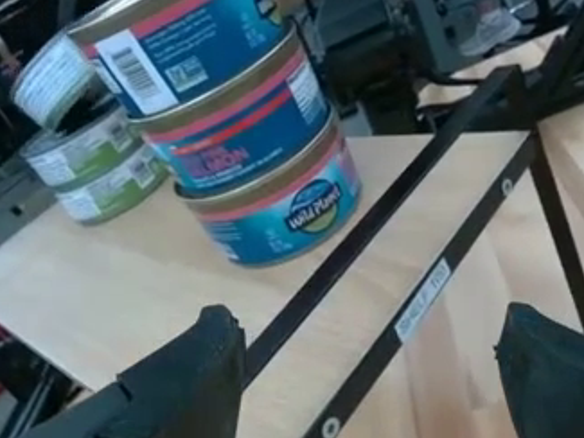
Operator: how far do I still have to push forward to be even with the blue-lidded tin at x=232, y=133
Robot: approx. 0.138m
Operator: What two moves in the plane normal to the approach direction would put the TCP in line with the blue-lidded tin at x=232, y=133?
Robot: left 0.044m and up 0.014m
